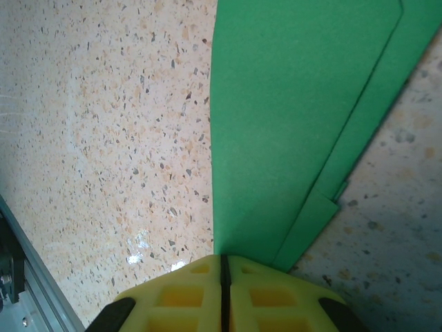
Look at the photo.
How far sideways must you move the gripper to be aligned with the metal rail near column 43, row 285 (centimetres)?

16.8 centimetres to the left

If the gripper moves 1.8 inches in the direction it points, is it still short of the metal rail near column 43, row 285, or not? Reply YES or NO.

YES

